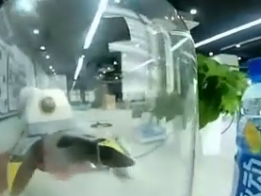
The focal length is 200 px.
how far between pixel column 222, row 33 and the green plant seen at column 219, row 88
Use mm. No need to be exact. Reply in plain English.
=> Looks like 4352 mm.
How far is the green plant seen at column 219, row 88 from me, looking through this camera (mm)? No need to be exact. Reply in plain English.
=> 531 mm, roughly.
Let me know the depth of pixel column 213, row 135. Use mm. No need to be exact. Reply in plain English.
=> Around 612 mm.
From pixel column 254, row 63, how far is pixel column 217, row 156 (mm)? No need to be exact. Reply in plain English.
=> Straight line: 476 mm.
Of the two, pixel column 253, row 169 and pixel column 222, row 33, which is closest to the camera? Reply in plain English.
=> Pixel column 253, row 169, it seems.
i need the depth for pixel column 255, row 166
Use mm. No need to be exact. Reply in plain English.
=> I'd say 161 mm.
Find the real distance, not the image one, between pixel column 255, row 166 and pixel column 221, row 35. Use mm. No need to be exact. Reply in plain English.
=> Close to 4815 mm.
